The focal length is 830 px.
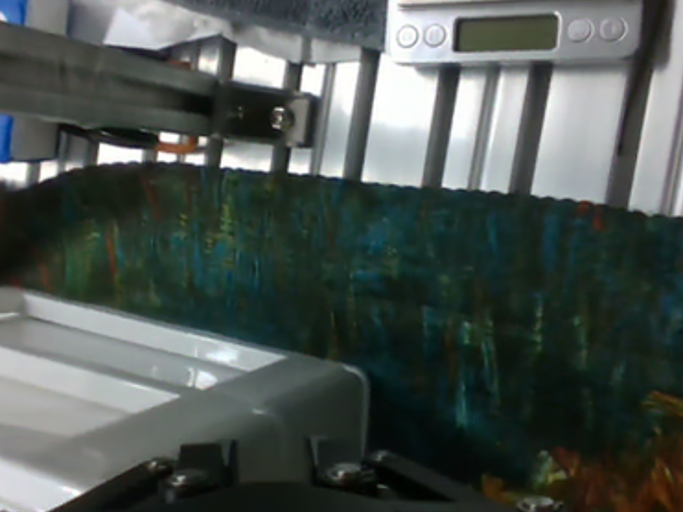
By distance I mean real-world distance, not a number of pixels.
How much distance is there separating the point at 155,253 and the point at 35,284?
0.281ft

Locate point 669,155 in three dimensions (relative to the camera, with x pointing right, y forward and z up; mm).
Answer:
(135, 355, 42)

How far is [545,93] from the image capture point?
37.2 cm

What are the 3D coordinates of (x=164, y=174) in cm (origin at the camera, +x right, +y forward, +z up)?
(-9.6, 44.4, 4.4)

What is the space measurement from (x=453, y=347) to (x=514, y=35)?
0.141m

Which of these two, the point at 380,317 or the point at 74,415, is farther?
the point at 380,317

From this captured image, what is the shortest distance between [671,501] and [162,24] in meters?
0.322

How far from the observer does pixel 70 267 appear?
1.545 ft

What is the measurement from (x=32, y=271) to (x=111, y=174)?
0.080 metres

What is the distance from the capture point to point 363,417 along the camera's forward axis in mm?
402

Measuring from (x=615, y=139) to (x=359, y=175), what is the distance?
11.7 centimetres

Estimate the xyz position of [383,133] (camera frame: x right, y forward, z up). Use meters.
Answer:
(0.020, 0.401, 0.059)

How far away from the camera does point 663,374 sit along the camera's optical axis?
359 mm

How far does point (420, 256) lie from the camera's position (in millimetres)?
395

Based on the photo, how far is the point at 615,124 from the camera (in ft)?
1.188

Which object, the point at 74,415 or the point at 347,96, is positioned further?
the point at 347,96

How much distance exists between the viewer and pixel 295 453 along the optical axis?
0.326 meters

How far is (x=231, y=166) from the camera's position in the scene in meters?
0.433

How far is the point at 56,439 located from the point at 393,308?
18.3 centimetres

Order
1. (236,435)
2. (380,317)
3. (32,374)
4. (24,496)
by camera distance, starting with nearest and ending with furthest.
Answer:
(24,496)
(236,435)
(32,374)
(380,317)

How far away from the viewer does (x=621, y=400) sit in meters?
0.365

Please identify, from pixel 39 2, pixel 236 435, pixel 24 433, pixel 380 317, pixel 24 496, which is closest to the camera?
pixel 24 496
